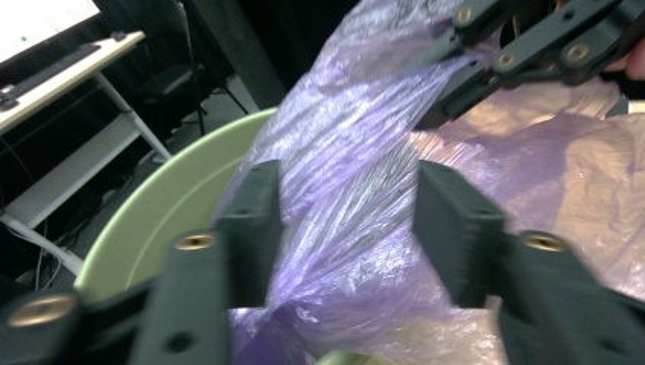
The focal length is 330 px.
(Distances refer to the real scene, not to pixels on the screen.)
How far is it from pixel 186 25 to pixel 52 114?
2.662 feet

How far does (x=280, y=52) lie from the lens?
56.67 inches

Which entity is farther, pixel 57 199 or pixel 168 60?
pixel 168 60

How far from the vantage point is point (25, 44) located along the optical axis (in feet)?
4.71

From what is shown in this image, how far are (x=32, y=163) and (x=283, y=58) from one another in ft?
4.38

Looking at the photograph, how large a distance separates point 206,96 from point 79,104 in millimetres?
716

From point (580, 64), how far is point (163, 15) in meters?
2.12

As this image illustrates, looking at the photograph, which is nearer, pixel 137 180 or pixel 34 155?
pixel 34 155

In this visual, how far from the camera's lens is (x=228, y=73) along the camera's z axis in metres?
2.26

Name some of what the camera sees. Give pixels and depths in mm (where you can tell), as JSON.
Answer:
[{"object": "bucket", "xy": [152, 228], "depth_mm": 252}, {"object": "bag", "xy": [358, 152]}]

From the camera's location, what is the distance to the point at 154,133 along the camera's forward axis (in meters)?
2.10

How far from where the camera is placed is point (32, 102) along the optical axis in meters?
1.18

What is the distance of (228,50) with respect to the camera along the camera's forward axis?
1394mm

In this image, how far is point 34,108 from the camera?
1.18 metres

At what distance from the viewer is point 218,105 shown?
2.37 meters

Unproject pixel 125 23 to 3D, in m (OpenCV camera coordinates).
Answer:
(-1.088, -0.882, 1.818)

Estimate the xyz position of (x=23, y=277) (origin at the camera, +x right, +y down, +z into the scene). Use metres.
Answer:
(-1.414, 0.456, 1.555)

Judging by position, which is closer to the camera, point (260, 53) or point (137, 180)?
point (260, 53)
